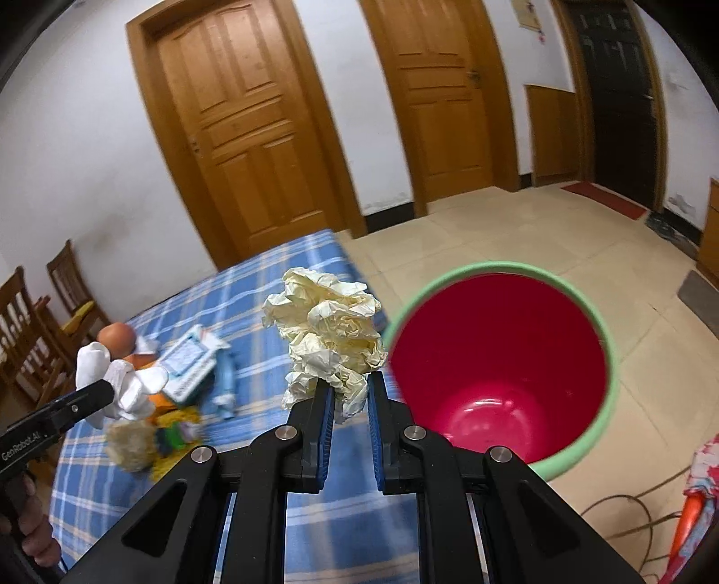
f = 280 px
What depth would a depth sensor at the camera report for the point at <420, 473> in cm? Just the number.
6.4
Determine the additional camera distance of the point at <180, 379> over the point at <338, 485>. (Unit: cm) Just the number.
6.6
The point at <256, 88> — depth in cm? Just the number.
120.3
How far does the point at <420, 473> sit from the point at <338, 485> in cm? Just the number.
11.8
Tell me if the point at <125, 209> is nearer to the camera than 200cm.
Yes.
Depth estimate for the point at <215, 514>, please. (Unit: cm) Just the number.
5.0
